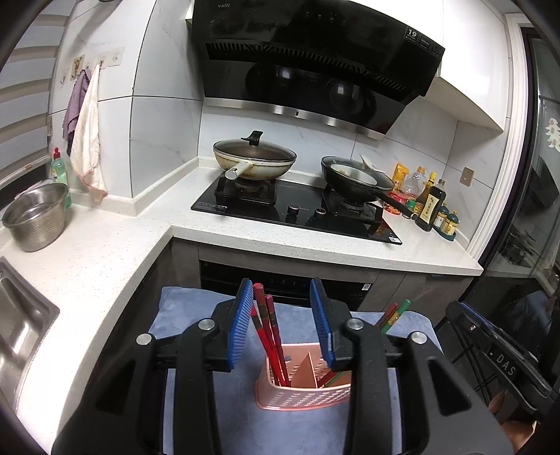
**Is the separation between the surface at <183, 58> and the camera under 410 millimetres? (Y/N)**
N

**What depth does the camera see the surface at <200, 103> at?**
Approx. 856 millimetres

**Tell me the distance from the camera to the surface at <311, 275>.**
Approx. 661 millimetres

